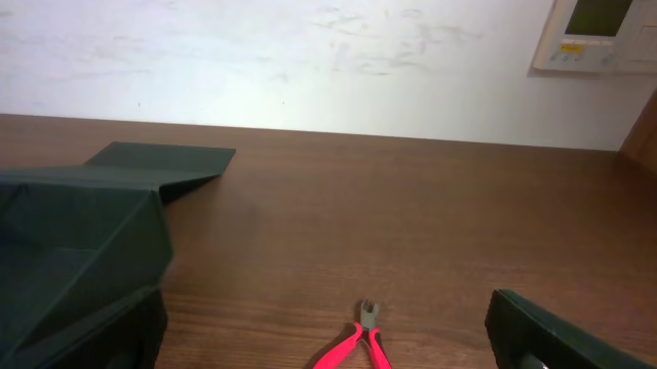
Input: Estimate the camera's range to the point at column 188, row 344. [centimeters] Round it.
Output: approximately 26 centimeters
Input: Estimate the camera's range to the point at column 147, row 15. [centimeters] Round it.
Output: approximately 53 centimeters
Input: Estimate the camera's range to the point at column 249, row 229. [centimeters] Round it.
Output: approximately 38 centimeters
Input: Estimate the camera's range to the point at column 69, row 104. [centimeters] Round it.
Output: approximately 61 centimeters
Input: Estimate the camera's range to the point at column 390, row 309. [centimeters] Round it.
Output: approximately 30 centimeters
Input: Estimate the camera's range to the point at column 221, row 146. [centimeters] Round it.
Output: approximately 56 centimeters
